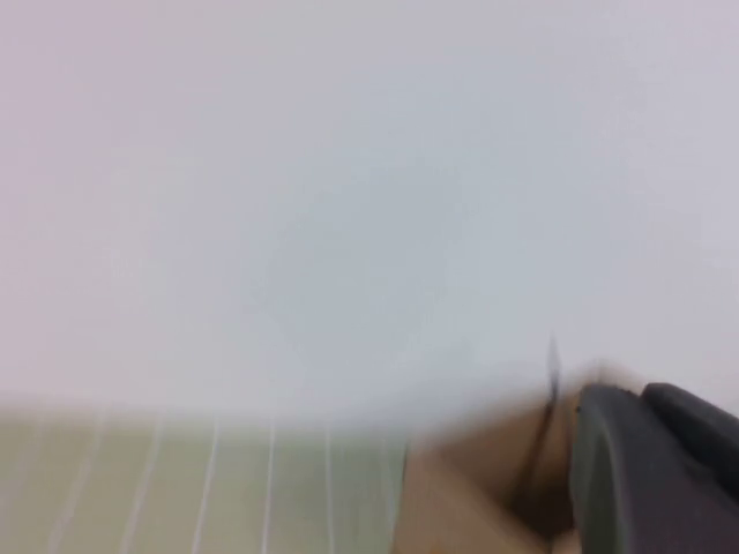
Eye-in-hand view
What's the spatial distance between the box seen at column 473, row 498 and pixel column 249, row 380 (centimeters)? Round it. Approximately 26 cm
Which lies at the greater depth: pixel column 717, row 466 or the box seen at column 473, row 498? The box seen at column 473, row 498
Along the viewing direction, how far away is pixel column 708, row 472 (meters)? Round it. Approximately 0.08 m
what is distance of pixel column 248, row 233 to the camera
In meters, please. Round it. Approximately 0.52 m
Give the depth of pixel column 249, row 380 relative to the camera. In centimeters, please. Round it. Approximately 60 cm
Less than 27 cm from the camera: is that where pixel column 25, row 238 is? Nope
